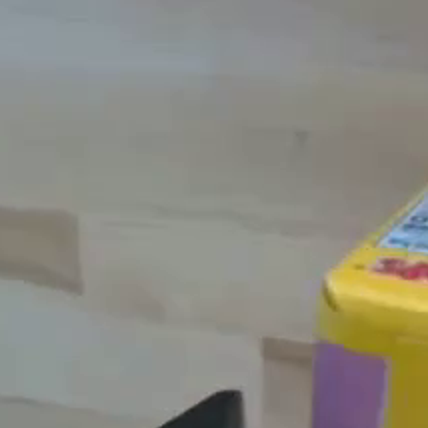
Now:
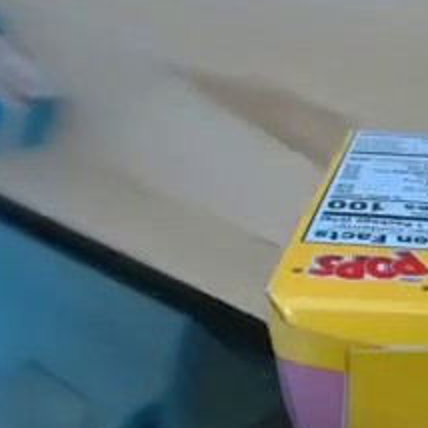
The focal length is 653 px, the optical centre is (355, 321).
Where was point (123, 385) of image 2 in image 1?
out of view
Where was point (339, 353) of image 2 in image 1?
moved
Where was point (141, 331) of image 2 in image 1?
out of view
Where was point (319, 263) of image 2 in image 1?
moved
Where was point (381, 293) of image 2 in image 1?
moved
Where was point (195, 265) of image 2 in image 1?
out of view
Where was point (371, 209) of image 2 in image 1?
moved
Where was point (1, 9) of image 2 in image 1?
out of view
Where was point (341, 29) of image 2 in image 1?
out of view
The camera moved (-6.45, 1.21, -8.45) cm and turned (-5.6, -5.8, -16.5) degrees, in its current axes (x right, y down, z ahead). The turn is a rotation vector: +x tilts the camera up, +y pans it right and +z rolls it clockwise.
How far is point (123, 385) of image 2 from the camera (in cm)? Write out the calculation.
Same point in image 1: out of view, so can't triangulate
Estimated depth ≈ 45.5 cm
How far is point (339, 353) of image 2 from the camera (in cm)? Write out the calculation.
Same point in image 1: it moved, so can't triangulate
Estimated depth ≈ 8.8 cm
